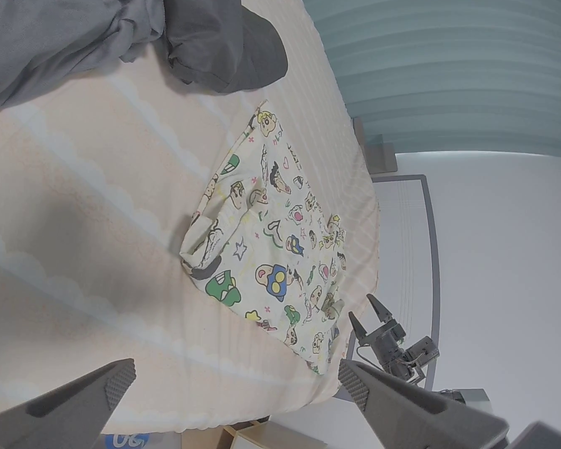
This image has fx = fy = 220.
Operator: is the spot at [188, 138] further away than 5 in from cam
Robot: yes
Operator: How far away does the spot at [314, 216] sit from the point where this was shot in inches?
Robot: 20
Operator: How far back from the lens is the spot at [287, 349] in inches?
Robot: 14
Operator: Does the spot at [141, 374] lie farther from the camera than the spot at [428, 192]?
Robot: no
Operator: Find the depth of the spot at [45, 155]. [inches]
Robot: 3
